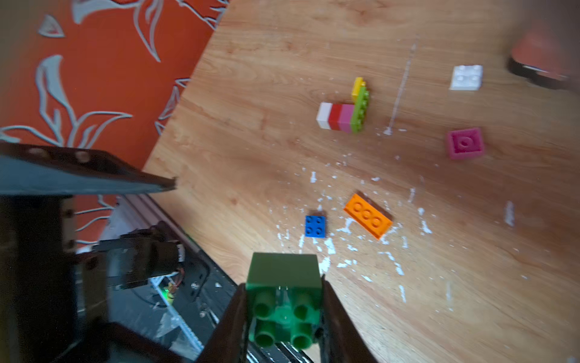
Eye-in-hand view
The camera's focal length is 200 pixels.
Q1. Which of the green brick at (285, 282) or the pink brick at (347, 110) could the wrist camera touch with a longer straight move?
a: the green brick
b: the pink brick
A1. b: the pink brick

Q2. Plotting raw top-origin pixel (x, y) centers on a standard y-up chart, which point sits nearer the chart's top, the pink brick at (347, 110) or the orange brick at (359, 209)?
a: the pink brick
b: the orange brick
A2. b: the orange brick

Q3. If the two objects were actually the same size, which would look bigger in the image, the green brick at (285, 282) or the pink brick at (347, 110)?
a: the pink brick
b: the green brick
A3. b: the green brick

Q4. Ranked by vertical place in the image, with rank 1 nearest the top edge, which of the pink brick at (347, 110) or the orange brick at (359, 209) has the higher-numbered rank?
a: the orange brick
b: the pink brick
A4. a: the orange brick

